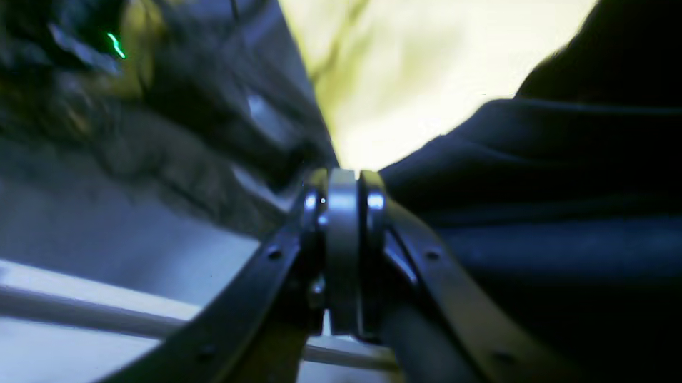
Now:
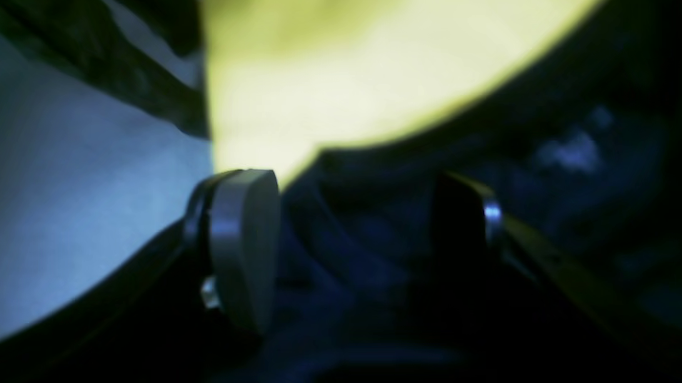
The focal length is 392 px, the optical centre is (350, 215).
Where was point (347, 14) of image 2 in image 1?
[422, 70]
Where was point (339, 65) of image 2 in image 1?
[425, 102]
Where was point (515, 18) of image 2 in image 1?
[547, 28]
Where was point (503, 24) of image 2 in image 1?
[539, 34]
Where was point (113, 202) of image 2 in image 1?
hidden
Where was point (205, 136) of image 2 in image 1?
hidden
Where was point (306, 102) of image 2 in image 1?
[406, 133]
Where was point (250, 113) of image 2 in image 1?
[367, 154]
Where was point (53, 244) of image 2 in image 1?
hidden
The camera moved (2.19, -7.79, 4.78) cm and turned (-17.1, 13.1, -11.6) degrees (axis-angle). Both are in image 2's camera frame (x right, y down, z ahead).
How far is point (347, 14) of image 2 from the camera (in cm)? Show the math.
Same point in image 1: (422, 70)
Lens distortion: small
Corrected for the turn = (422, 70) rotated by (17.1, -13.1, 11.6) degrees = (380, -66)
Shift in y = -66 - 14 = -80 px
Pixels from centre = -66 - 215 = -281 px
Depth = (focal length * move down - pixels from centre * move ahead) / shift = (392 * (-7.79) - (-281) * 4.78) / (-80) = (-3053.68 - (-1343.18)) / (-80) = -1710.5 / (-80) = 21.4 cm
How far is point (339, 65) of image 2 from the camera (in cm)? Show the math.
Same point in image 1: (425, 102)
Lens distortion: small
Corrected for the turn = (425, 102) rotated by (17.1, -13.1, 11.6) degrees = (375, -25)
Shift in y = -25 - 65 = -90 px
Pixels from centre = -25 - 215 = -240 px
Depth = (focal length * move down - pixels from centre * move ahead) / shift = (392 * (-7.79) - (-240) * 4.78) / (-90) = (-3053.68 - (-1147.2)) / (-90) = -1906.48 / (-90) = 21.2 cm
